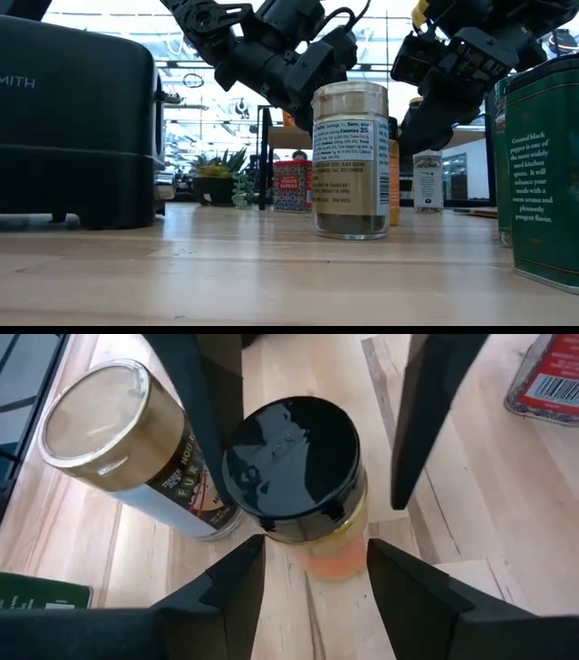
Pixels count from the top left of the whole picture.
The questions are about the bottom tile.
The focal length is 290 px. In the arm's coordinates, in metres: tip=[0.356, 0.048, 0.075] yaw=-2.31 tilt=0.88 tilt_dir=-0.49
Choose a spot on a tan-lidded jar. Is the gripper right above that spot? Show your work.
Tan-lidded jar: at (95, 411)
Going straight down, the gripper lands at: (319, 548)
Gap right in the image ≈ -0.093 m
Gap up in the image ≈ 0.062 m
Image right, in the arm's axes = (cos(yaw), sin(yaw)) = (cos(-2.31), sin(-2.31)) = (-0.674, -0.739)
Image up, in the arm's axes = (-sin(yaw), cos(yaw)) = (0.739, -0.674)
Move = gap right × image right + gap up × image up = -0.093 × (-0.674, -0.739) + 0.062 × (0.739, -0.674) = (0.108, 0.027) m
New position = tip + move = (0.356, 0.048) + (0.108, 0.027) = (0.464, 0.075) m
Distance to move = √(0.108² + 0.027²) = 0.111 m
Lined up (within 0.02 m)? 0.111 ≥ 0.02, so no
